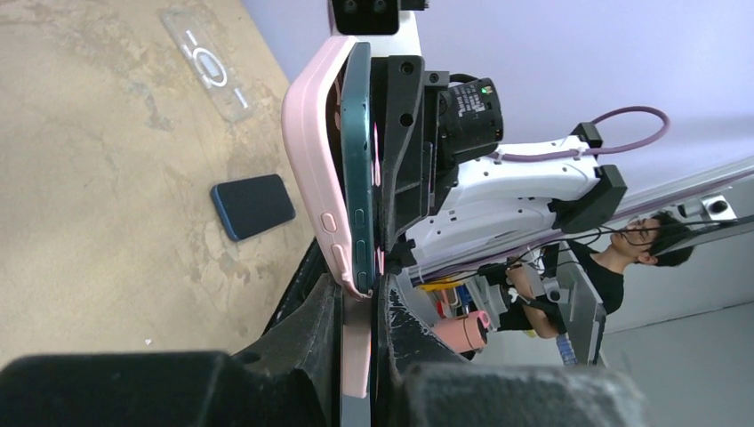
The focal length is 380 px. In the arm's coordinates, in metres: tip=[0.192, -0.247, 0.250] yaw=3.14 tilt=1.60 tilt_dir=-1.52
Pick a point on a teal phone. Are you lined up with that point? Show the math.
Teal phone: at (357, 160)
Where the gripper would land, going straight down: (26, 403)
Gap right in the image ≈ -0.053 m, after correcting for the viewing angle (in raw pixels, the point is right of the landing spot)
Gap up in the image ≈ -0.006 m, after correcting for the viewing angle (in raw pixels, the point is above the landing spot)
Image right, in the arm's axes = (cos(yaw), sin(yaw)) = (cos(3.14), sin(3.14)) = (-1.000, 0.002)
Image up, in the arm's axes = (-sin(yaw), cos(yaw)) = (-0.002, -1.000)
Move = gap right × image right + gap up × image up = -0.053 × (-1.000, 0.002) + (-0.006) × (-0.002, -1.000) = (0.053, 0.006) m
New position = tip + move = (0.192, -0.247) + (0.053, 0.006) = (0.245, -0.241) m
Distance to move = √(0.053² + 0.006²) = 0.053 m
Lined up (within 0.02 m)? 0.053 ≥ 0.02, so no
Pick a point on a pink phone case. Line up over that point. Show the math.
Pink phone case: at (311, 152)
Where the gripper would land, going straight down: (26, 403)
Gap right in the image ≈ -0.062 m, after correcting for the viewing angle (in raw pixels, the point is right of the landing spot)
Gap up in the image ≈ -0.008 m, after correcting for the viewing angle (in raw pixels, the point is above the landing spot)
Image right, in the arm's axes = (cos(yaw), sin(yaw)) = (cos(3.14), sin(3.14)) = (-1.000, 0.002)
Image up, in the arm's axes = (-sin(yaw), cos(yaw)) = (-0.002, -1.000)
Move = gap right × image right + gap up × image up = -0.062 × (-1.000, 0.002) + (-0.008) × (-0.002, -1.000) = (0.062, 0.008) m
New position = tip + move = (0.192, -0.247) + (0.062, 0.008) = (0.254, -0.239) m
Distance to move = √(0.062² + 0.008²) = 0.063 m
Lined up already (within 0.02 m)? 0.063 ≥ 0.02, so no
